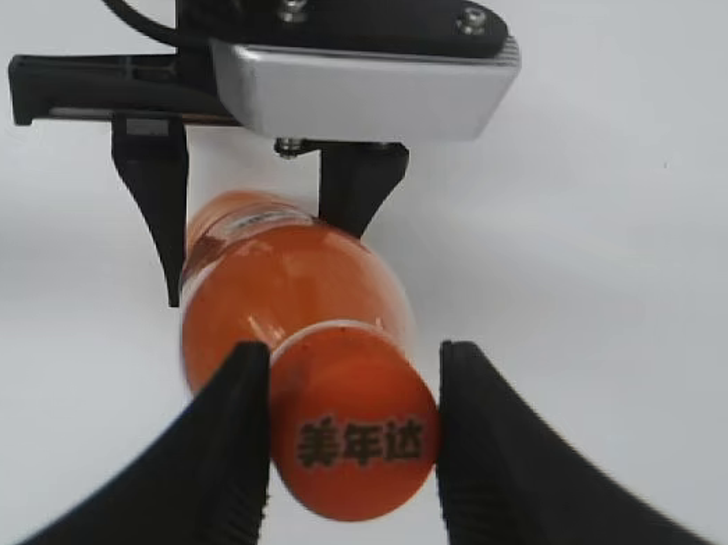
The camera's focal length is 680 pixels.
Please determine how far apart the spot at pixel column 291, row 534 and the orange cap @ column 354, row 438 are.
A: 0.18 meters
B: 0.28 meters
B

How far does the spot at pixel column 638, row 17 sit from the bottle @ column 280, row 287?
A: 0.17 meters
B: 0.32 meters
B

depth of the bottle @ column 280, row 287
A: 0.24 meters
B: 0.15 meters
B

Give me the depth of the orange cap @ column 354, row 438.
A: 0.20 meters
B: 0.11 meters
B

How much extra depth does the spot at pixel column 567, row 123 have over the spot at pixel column 475, row 437?
A: 0.43 meters
B: 0.28 meters
C: 0.64 meters
B

Estimate how far from the lens the spot at pixel column 164, row 160 is.
A: 0.13 meters
B: 0.38 meters
C: 0.23 meters
D: 0.63 meters
C

What's the distance from my viewpoint to the spot at pixel column 330, row 95?
A: 0.07 meters
B: 0.04 meters
C: 0.16 meters
C

